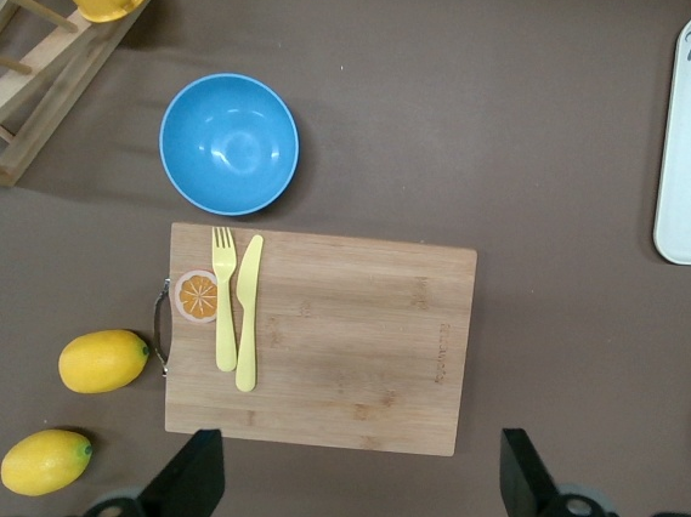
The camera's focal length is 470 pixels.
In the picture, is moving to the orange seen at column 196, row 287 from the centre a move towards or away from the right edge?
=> away from
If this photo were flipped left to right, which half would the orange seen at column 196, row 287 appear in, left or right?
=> right
